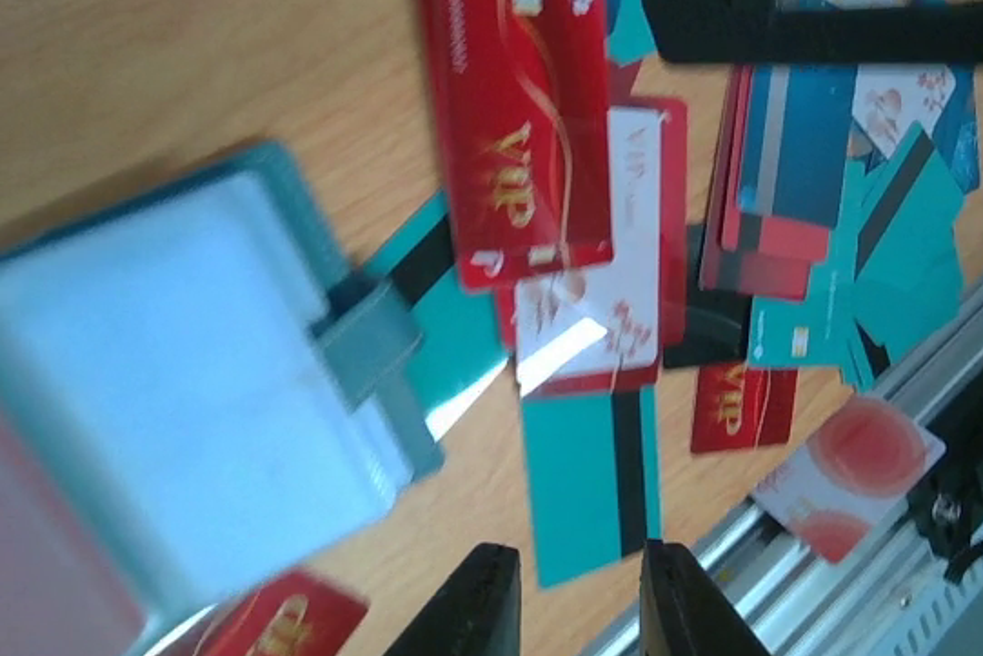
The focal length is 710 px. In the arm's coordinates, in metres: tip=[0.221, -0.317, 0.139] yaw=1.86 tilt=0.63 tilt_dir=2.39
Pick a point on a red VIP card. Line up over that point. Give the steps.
Red VIP card: at (518, 17)
Going straight down, the gripper lands at: (362, 403)
Gap right in the picture ≈ 0.051 m
Gap up in the picture ≈ 0.107 m
Picture right, in the arm's axes = (cos(yaw), sin(yaw)) = (cos(1.86), sin(1.86)) = (-0.285, 0.958)
Picture up, in the arm's axes = (-sin(yaw), cos(yaw)) = (-0.958, -0.285)
Move = gap right × picture right + gap up × picture up = 0.051 × (-0.285, 0.958) + 0.107 × (-0.958, -0.285) = (-0.117, 0.018) m
Goal = tip + move = (0.221, -0.317) + (-0.117, 0.018) = (0.104, -0.299) m
Distance to move = √((-0.117)² + 0.018²) = 0.118 m
Lined up before moving (within 0.02 m)? 0.118 ≥ 0.02, so no
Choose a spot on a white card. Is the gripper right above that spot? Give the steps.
White card: at (587, 320)
Going straight down, the gripper lands at: (362, 403)
Gap right in the picture ≈ 0.078 m
Gap up in the picture ≈ 0.016 m
Picture right, in the arm's axes = (cos(yaw), sin(yaw)) = (cos(1.86), sin(1.86)) = (-0.285, 0.958)
Picture up, in the arm's axes = (-sin(yaw), cos(yaw)) = (-0.958, -0.285)
Move = gap right × picture right + gap up × picture up = 0.078 × (-0.285, 0.958) + 0.016 × (-0.958, -0.285) = (-0.038, 0.070) m
Goal = tip + move = (0.221, -0.317) + (-0.038, 0.070) = (0.183, -0.247) m
Distance to move = √((-0.038)² + 0.070²) = 0.080 m
Lined up (within 0.02 m)? 0.080 ≥ 0.02, so no
